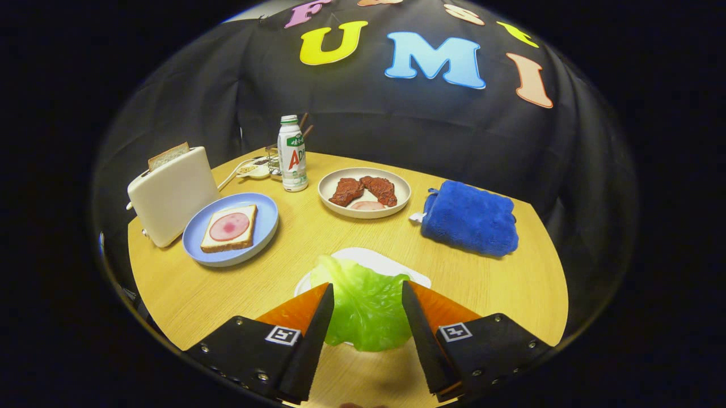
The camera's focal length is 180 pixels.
[INFO] lens-to-spot at pixel <234, 176> distance: 0.478m
[INFO] farther target (the spot at pixel <287, 125>, the spot at pixel <489, 136>): the spot at pixel <489, 136>
[INFO] viewer distance to the spot at pixel <339, 71>: 0.433m
[INFO] the spot at pixel <265, 136> range from camera: 0.700m
[INFO] nearer of the spot at pixel <343, 208> and the spot at pixel <421, 145>: the spot at pixel <343, 208>
[INFO] the spot at pixel <489, 136>–the spot at pixel <339, 71> distance: 0.550m
